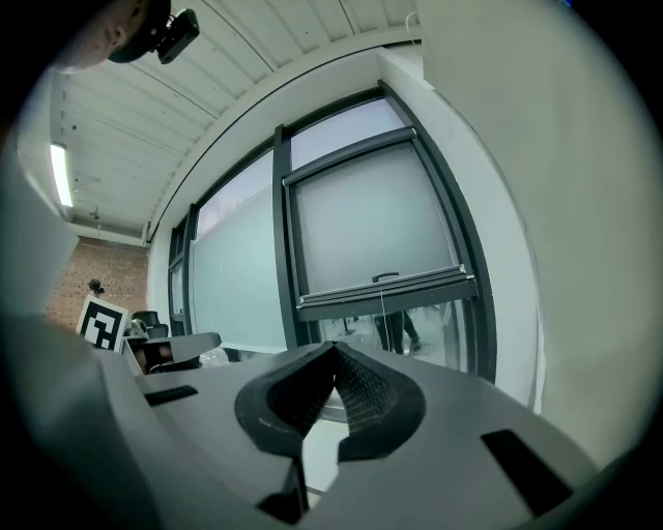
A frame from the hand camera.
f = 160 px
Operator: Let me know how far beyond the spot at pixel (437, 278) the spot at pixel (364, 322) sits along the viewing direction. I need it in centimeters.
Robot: 19.2 centimetres
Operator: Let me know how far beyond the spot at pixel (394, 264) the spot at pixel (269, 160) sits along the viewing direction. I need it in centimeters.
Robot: 49.4 centimetres
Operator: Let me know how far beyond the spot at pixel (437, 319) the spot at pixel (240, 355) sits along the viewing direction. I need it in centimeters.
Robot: 41.7 centimetres
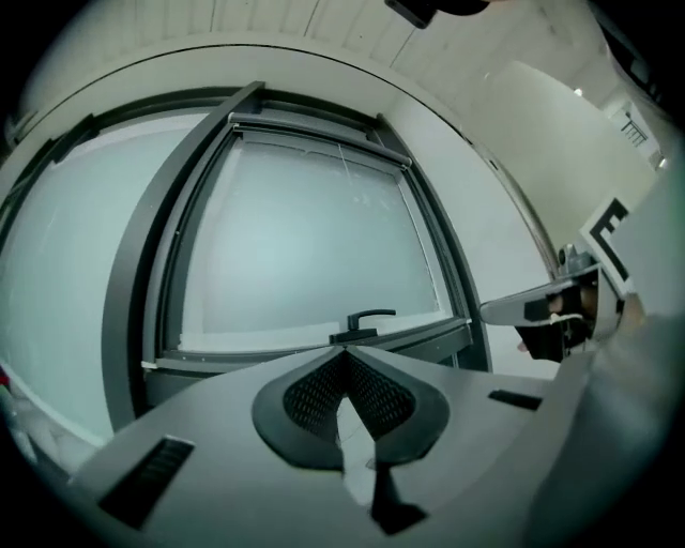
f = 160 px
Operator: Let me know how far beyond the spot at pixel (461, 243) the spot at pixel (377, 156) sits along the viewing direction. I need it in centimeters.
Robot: 10.6 centimetres
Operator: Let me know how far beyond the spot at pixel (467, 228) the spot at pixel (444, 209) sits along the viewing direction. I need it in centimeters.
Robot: 8.6 centimetres
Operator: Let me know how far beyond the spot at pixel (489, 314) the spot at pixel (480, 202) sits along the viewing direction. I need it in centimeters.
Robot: 34.2 centimetres
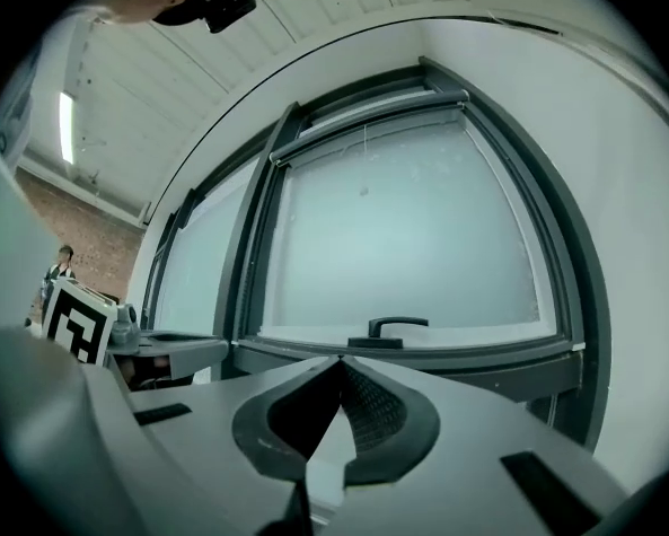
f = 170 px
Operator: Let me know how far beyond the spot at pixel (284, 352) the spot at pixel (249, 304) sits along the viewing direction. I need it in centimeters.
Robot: 13.1 centimetres
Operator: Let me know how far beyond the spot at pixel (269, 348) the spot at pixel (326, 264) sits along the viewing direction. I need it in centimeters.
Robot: 9.6 centimetres
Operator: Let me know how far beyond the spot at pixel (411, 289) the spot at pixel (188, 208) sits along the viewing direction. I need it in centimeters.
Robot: 125.6 centimetres
